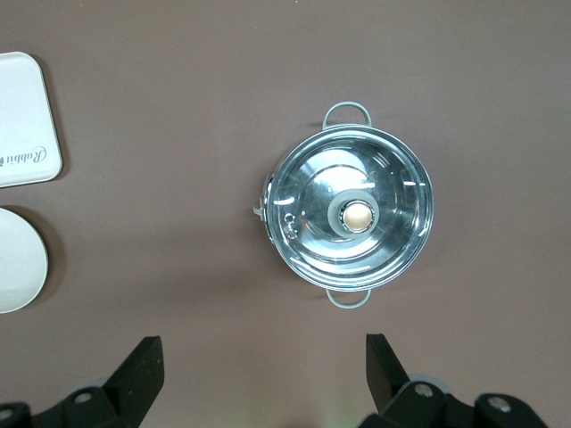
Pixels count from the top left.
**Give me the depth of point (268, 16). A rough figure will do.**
58 centimetres

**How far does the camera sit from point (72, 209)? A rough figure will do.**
63 centimetres

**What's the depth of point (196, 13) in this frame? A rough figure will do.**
58 centimetres

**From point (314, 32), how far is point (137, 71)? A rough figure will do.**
31 centimetres

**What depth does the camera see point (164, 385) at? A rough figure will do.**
68 centimetres

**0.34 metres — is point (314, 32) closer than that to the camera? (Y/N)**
N

